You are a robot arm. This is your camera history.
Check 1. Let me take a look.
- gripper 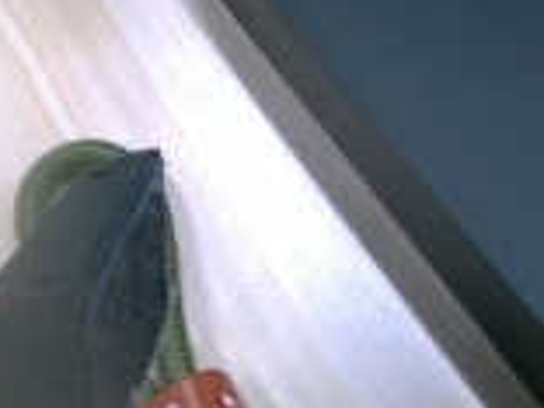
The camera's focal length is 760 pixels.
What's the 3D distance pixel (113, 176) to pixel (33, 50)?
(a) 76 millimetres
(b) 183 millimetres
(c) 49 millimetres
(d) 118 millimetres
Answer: d
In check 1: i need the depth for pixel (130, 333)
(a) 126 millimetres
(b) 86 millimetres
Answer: b
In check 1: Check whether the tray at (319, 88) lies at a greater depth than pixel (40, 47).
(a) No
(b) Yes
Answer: a
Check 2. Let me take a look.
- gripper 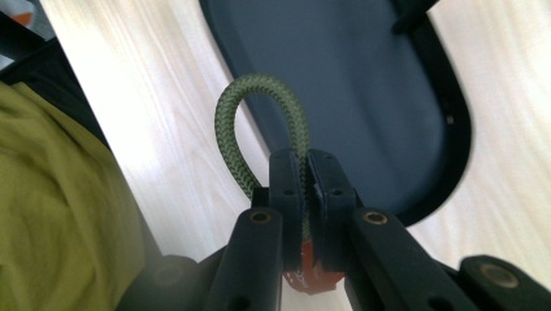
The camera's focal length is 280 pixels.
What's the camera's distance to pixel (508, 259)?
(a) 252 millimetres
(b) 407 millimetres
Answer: a
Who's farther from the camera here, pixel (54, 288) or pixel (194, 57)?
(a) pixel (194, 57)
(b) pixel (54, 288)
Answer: b
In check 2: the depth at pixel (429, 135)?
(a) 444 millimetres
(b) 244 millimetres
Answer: b
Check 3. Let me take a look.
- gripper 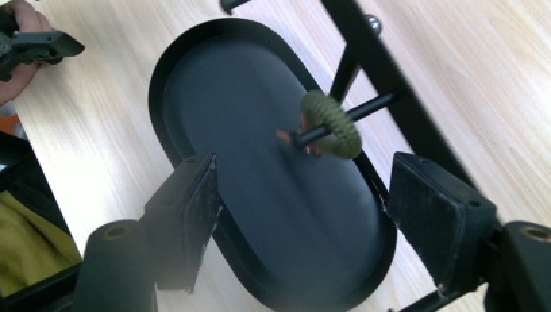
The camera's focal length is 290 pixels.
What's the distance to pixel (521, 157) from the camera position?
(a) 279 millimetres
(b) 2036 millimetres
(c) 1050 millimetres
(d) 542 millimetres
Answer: a
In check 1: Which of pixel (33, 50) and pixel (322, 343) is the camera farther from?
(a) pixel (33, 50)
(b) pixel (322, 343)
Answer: a
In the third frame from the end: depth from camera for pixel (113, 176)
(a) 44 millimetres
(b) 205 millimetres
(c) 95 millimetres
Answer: c
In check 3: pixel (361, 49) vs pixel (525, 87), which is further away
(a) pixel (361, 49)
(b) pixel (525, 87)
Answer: b
